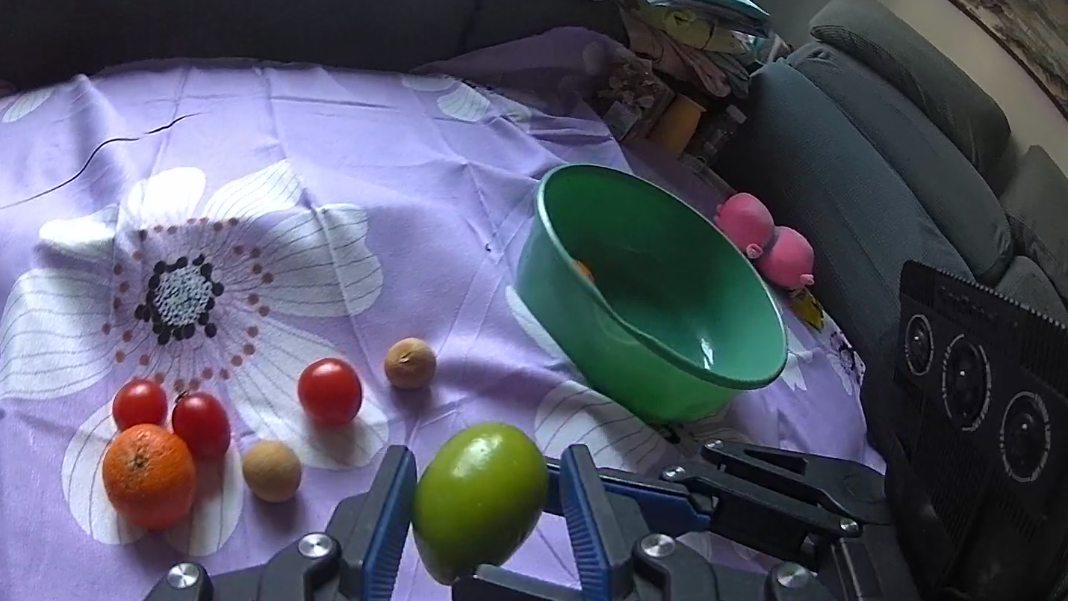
- Suppose this picture is shown in an ordinary, unmirrored preview. Does the green fruit at (479,495) appear on the left or right side of the pink toy at (783,255)?
- Left
- Suppose the tan round fruit at (272,471) and a cup placed at the exact middle of the image trade positions. Which way does the tan round fruit at (272,471) travel, right or left?
- Right
- If the picture were flipped upside down, would the green fruit at (479,495) be above the pink toy at (783,255)?
- Yes
- Is the purple cloth at (338,211) farther from the right or left edge of the photo?
- Right
- If you walked around to the far side and faced the camera, would the tan round fruit at (272,471) be on your right or left relative to the green fruit at (479,495)?
- Right
- If the only one of the tan round fruit at (272,471) and the green fruit at (479,495) left unmoved is the one nearest the lens, is the green fruit at (479,495) left unmoved?
- Yes
